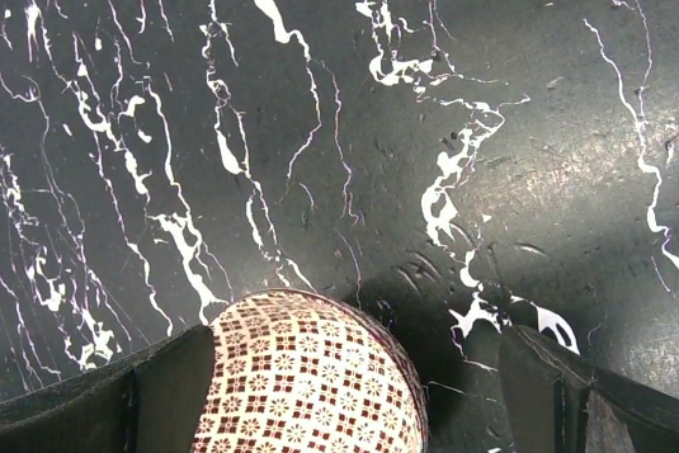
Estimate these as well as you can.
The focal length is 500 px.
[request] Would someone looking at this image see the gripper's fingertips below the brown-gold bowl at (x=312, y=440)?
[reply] No.
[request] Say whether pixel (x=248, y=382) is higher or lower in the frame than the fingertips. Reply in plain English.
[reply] Pixel (x=248, y=382) is lower in the frame.
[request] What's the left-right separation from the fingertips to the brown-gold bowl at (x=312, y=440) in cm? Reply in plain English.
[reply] Roughly 2.7 centimetres to the left for the brown-gold bowl at (x=312, y=440).
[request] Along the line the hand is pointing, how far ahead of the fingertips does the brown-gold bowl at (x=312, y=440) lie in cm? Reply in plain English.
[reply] Roughly 1.6 centimetres ahead of the tips.
